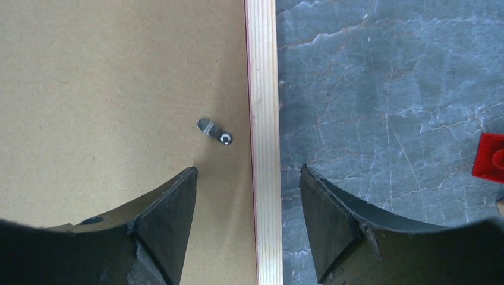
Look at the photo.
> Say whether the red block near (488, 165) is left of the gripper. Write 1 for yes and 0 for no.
0
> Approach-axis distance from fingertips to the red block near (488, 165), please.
0.017 m
